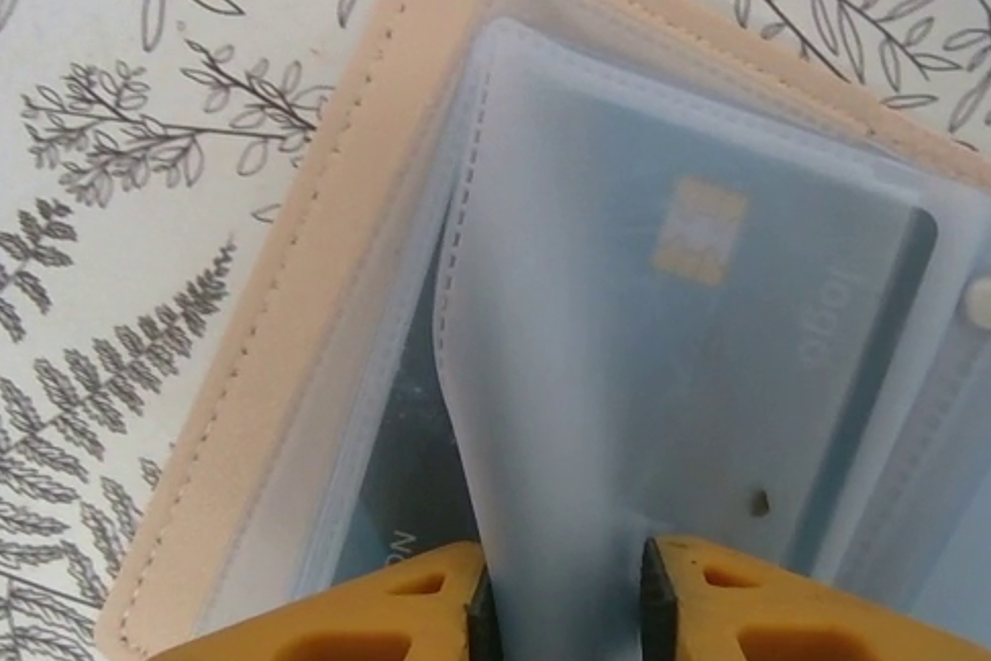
Prompt: If the teal credit card near [781, 321] were shoved straight away from the darker card near [398, 504], which way would it slide in the camera's view, left or right?
Response: right

Prompt: For a narrow frame that holds only half the photo, right or left, which half should go in so the part of the tan card holder near [317, 219] is included?
Response: left

